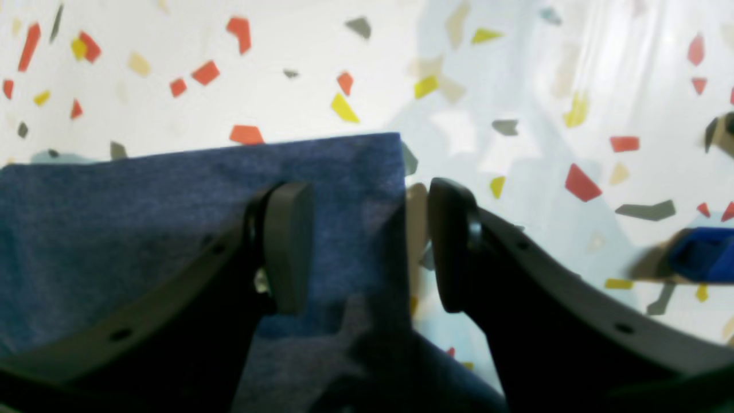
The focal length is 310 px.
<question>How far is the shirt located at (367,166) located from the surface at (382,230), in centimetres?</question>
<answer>2.5 centimetres</answer>
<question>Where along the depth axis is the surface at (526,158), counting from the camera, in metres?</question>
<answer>0.113 metres</answer>
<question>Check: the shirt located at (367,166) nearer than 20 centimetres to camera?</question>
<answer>yes</answer>
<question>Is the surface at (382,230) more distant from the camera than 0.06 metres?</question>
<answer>yes</answer>
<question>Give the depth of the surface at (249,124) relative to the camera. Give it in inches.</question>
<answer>4.7 inches</answer>
